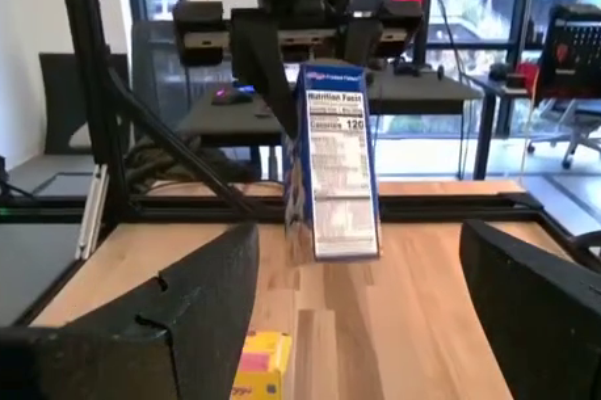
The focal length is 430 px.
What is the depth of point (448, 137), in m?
3.887
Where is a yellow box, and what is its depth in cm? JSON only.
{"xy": [265, 356], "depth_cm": 29.7}
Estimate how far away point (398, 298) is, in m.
0.553
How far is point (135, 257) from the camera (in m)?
0.638
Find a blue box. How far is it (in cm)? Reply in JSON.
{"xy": [332, 217], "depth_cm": 24.1}
